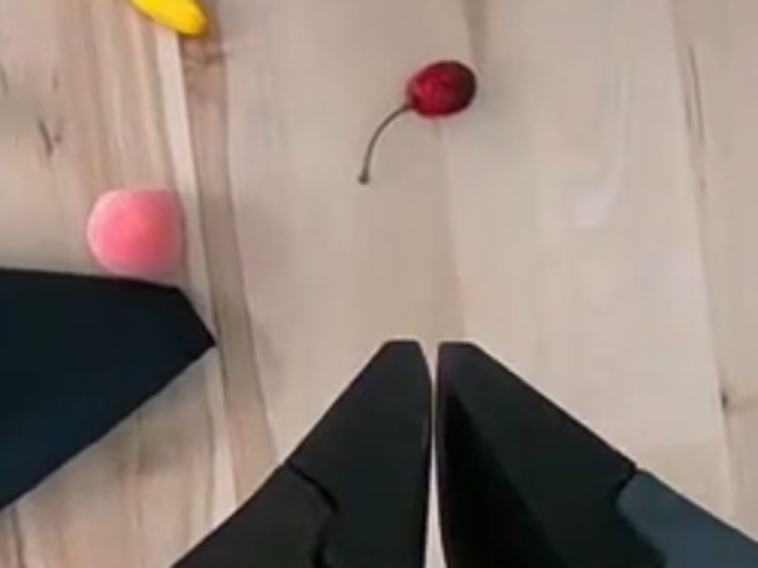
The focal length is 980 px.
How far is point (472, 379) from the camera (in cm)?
9.5
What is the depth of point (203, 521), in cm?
35.1
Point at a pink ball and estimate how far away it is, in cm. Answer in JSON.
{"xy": [140, 216], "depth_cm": 33.1}
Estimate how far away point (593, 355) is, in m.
0.353
